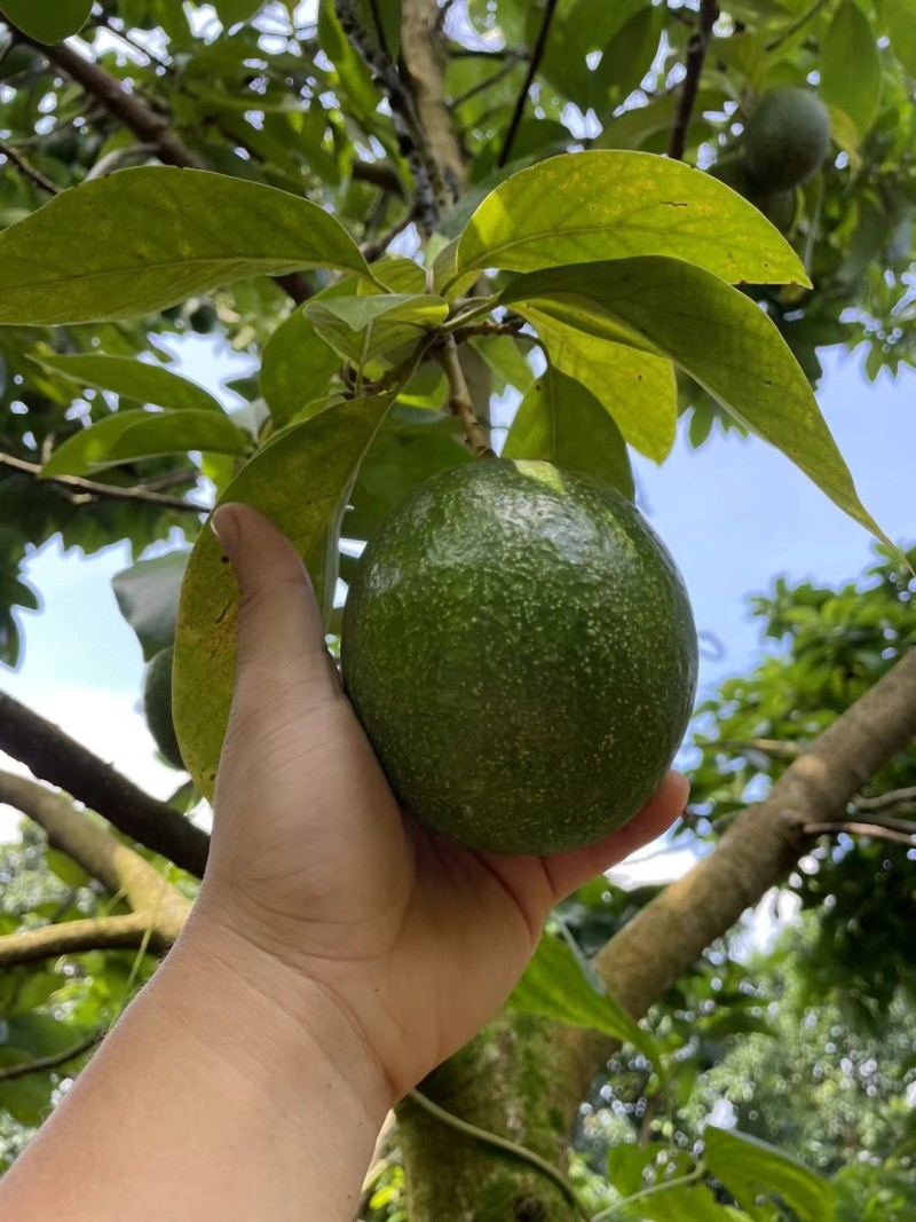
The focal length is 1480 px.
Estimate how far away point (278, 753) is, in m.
0.408
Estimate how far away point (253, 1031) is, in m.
0.399
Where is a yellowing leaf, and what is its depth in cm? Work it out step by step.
Position in the image: (213, 582)
Edges: (183, 758), (355, 399)
Size in pixels = sqrt((355 - 183)^2 + (758 - 399)^2) = 398 px
Physical size ≈ 11.5 cm
Depth = focal length * physical size / size in pixels = 1480 * 11.5 / 398 = 42.8 cm
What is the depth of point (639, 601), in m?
0.390
